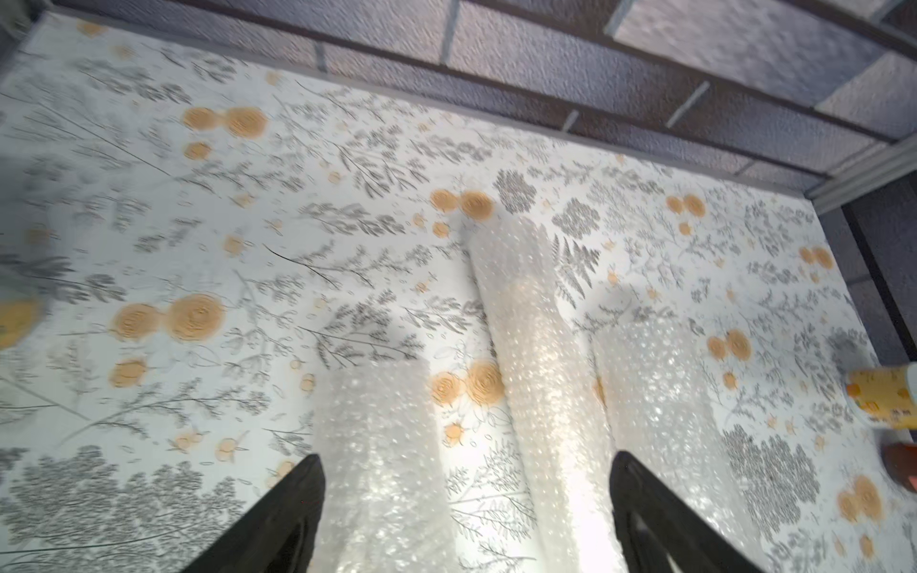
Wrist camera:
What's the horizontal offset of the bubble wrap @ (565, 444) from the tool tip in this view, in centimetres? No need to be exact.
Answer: 8cm to the right.
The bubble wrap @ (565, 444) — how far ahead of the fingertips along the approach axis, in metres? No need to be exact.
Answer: 0.11m.
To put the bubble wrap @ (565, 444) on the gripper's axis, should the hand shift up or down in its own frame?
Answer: Down.
